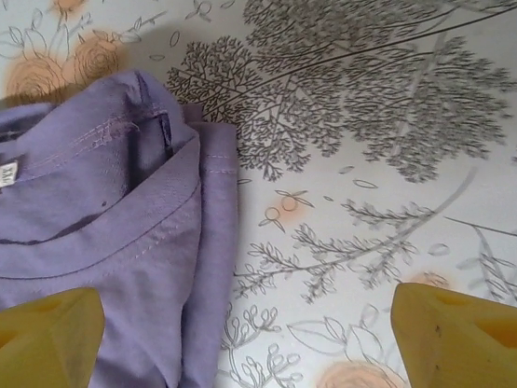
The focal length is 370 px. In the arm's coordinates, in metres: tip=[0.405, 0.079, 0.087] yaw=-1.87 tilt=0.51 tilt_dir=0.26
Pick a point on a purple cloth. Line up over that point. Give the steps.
Purple cloth: pixel (119, 208)
Where the gripper would land: (291, 242)
Offset right in the image ≈ -0.063 m
Offset up in the image ≈ 0.018 m
Image right, in the arm's axes = (cos(yaw), sin(yaw)) = (cos(-1.87), sin(-1.87)) = (-0.295, -0.956)
Image up, in the arm's axes = (-sin(yaw), cos(yaw)) = (0.956, -0.295)
Move = offset right × image right + offset up × image up = -0.063 × (-0.295, -0.956) + 0.018 × (0.956, -0.295) = (0.036, 0.055) m
Target = tip + move = (0.405, 0.079) + (0.036, 0.055) = (0.441, 0.134) m
Distance to move = √(0.036² + 0.055²) = 0.066 m
Lined up to begin with (within 0.02 m)? 0.066 ≥ 0.02, so no
